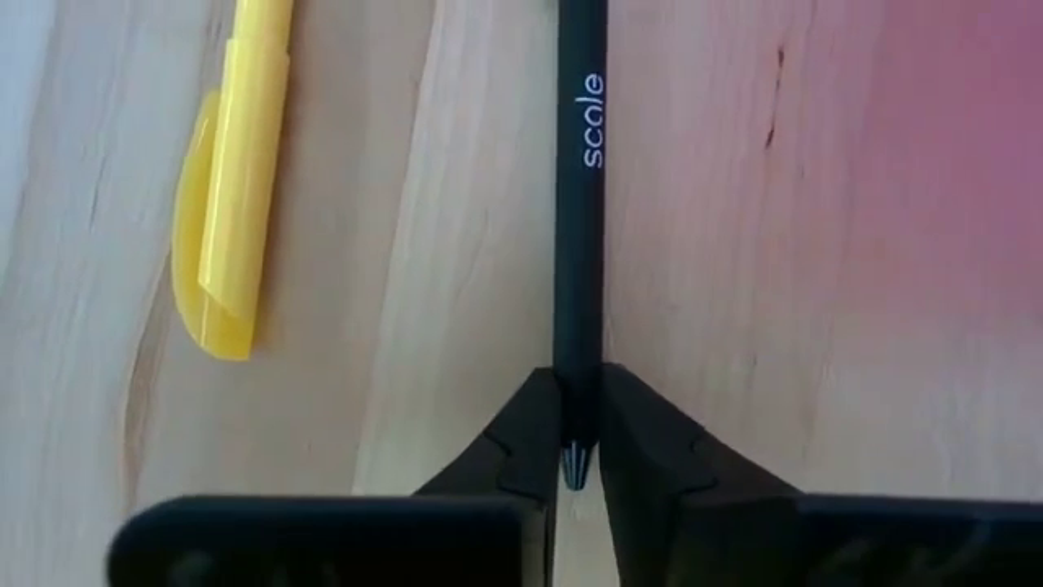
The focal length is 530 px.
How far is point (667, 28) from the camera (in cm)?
9.9
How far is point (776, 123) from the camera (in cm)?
10.0
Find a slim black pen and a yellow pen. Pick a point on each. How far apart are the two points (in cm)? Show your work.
Slim black pen: pixel (579, 214), depth ~ 9.7 cm
Yellow pen: pixel (238, 181), depth ~ 9.9 cm
Difference in the image plane ~ 6.5 cm
Depth difference = 9.9 - 9.7 = 0.2 cm
Straight-line distance = sqrt(difference in the image plane**2 + depth difference**2) = sqrt(6.5**2 + 0.2**2) = 6.5 cm
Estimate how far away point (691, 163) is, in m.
0.101
